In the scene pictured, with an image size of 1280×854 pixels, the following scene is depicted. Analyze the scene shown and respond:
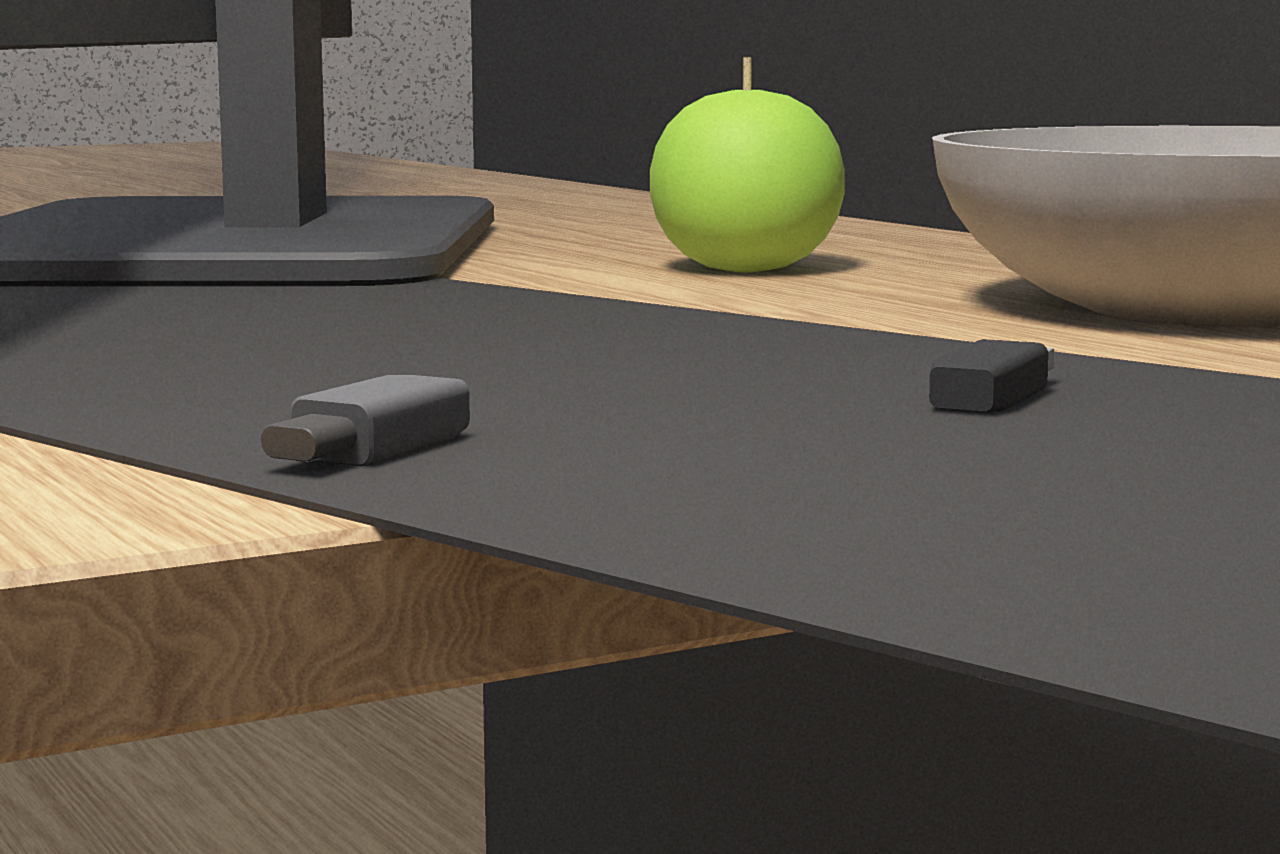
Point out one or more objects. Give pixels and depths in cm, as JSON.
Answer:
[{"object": "plug", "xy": [370, 420], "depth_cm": 37.1}]

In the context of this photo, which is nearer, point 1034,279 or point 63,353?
point 63,353

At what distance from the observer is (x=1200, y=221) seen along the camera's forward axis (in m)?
0.51

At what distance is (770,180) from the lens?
0.65m

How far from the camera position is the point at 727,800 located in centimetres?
134.8

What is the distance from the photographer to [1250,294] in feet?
1.74

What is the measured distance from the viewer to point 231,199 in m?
0.71

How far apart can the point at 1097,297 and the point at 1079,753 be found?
0.54 metres

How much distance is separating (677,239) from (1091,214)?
175 mm

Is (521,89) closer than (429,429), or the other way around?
(429,429)

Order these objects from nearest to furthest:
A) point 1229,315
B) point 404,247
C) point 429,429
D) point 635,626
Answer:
1. point 635,626
2. point 429,429
3. point 1229,315
4. point 404,247

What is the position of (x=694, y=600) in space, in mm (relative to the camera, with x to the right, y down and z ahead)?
(7, 23, 289)

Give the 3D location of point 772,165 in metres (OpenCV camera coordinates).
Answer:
(0.040, -0.079, 0.648)

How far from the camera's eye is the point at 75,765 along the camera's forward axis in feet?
8.27

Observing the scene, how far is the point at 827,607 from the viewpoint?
0.28 metres

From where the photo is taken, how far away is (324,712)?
271.0 centimetres

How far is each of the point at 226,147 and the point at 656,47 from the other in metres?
0.66
